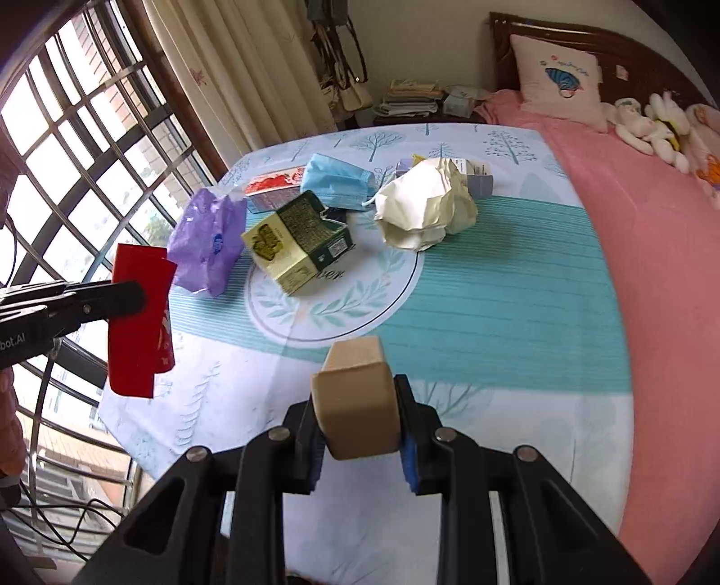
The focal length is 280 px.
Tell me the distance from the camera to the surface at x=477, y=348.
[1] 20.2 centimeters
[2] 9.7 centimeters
1
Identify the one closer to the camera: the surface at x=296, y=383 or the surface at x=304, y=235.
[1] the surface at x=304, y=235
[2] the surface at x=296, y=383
2
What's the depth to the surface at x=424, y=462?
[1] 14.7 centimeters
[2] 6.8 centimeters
2
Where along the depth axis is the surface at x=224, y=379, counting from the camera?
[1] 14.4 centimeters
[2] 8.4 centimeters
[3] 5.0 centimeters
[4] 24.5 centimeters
4
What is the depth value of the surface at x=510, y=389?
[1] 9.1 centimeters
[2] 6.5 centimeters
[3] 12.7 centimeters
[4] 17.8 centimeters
4
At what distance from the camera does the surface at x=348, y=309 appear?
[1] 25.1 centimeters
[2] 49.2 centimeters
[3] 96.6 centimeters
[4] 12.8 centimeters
1
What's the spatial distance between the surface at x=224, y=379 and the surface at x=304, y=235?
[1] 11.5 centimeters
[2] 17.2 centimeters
2
